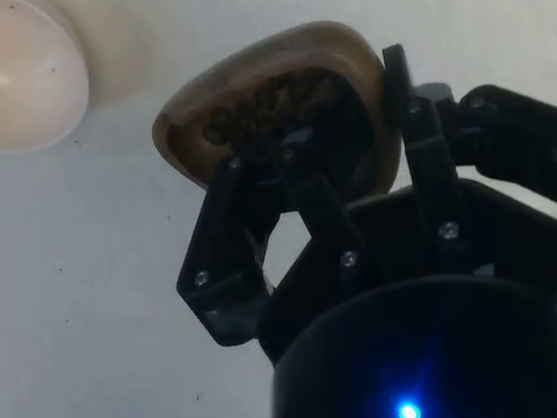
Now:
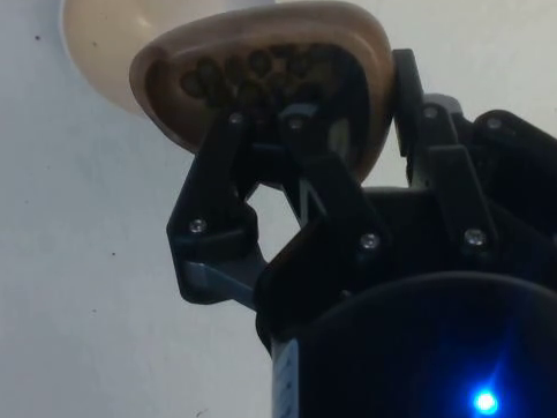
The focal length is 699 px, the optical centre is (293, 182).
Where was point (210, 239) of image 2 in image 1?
moved
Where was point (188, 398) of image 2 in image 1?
[184, 387]
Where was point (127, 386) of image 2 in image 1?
[126, 385]
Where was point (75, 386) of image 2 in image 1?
[83, 392]
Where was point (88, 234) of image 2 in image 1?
[35, 259]
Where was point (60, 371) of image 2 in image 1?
[65, 381]
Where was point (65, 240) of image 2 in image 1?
[19, 267]
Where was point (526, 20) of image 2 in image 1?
out of view
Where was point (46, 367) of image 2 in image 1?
[52, 380]
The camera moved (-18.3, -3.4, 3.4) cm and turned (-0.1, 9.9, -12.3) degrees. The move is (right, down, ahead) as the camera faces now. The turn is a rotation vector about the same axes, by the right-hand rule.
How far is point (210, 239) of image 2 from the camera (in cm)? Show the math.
In image 1: it moved, so can't triangulate
Estimated depth ≈ 15.7 cm
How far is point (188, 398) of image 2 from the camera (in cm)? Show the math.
In image 1: (184, 387)
Lens distortion: small
Without the rotation = (184, 387) rotated by (0.1, -9.9, 12.3) degrees = (12, 353)
Shift in x = 12 − 188 = -176 px
Pixels from centre = 12 − 293 = -281 px
Depth = (focal length × move right − pixels from centre × move ahead) / shift = (699 × (-18.3) − (-281) × 3.4) / (-176) = (-12791.7 − (-955.4)) / (-176) = -11836.3 / (-176) = 67.3 cm
